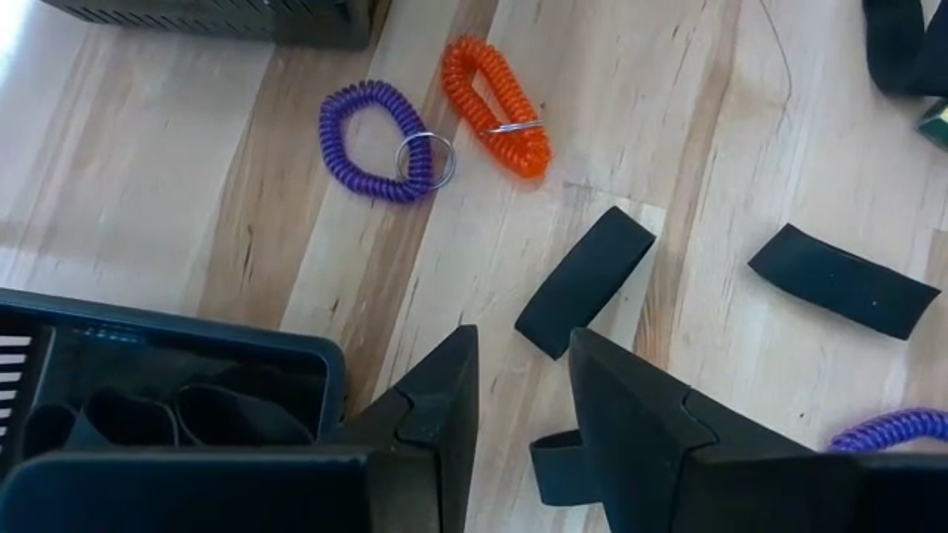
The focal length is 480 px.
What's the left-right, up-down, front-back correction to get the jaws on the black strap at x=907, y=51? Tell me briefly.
Should be 5.7 inches right, 2.8 inches up and 3.7 inches forward.

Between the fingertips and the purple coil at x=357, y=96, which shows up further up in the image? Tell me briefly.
The purple coil at x=357, y=96 is further up in the image.

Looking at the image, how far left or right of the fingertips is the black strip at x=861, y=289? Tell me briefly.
4.6 inches right, approximately.

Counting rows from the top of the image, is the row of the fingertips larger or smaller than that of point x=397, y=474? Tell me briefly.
The row number is smaller for the fingertips.

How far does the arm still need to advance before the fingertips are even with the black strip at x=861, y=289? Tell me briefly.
Around 2.0 inches forward.

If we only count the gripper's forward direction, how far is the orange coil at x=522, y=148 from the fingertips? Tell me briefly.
3.4 inches more.

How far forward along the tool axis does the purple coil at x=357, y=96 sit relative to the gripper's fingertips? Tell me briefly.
4.3 inches from the fingertips.

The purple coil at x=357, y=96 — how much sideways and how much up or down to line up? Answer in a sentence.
2.3 inches left and 2.2 inches up should do it.

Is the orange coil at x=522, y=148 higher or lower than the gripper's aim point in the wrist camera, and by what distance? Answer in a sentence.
That's 1.5 inches up, gripper frame.

